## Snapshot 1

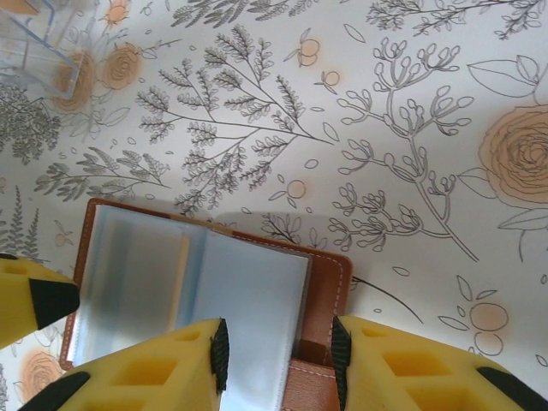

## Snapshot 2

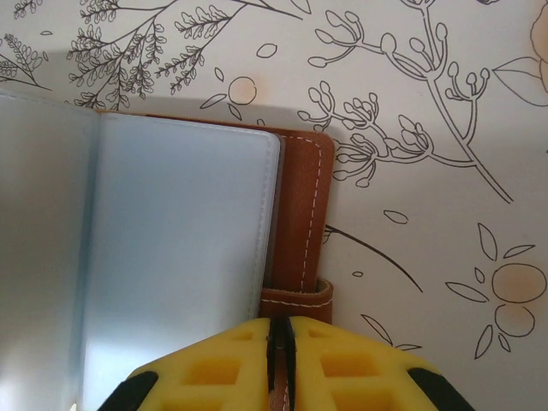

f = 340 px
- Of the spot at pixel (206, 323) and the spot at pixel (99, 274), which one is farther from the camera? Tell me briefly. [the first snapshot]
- Looks like the spot at pixel (99, 274).
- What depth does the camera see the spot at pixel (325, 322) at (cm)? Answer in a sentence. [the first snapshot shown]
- I'd say 14.3 cm.
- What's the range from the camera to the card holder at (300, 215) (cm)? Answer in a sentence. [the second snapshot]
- That's 9.4 cm.
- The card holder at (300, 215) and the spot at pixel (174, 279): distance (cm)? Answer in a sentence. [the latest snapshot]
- The distance is about 4.0 cm.
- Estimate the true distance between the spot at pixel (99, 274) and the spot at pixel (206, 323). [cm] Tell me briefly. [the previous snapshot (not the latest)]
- Around 12.6 cm.
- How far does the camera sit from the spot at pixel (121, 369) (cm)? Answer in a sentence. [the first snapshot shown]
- I'd estimate 6.5 cm.
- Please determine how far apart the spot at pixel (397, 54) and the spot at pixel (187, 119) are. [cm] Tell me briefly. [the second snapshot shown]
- Roughly 6.5 cm.
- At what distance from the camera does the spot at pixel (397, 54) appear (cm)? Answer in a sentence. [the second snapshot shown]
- It's about 9.2 cm away.
